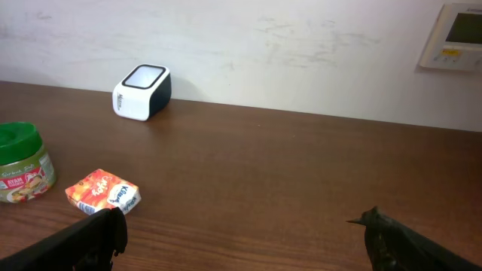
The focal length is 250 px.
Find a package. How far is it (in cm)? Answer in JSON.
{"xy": [102, 191], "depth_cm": 29.8}
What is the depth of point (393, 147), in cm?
49.8
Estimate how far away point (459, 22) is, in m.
0.479
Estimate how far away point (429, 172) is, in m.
0.433
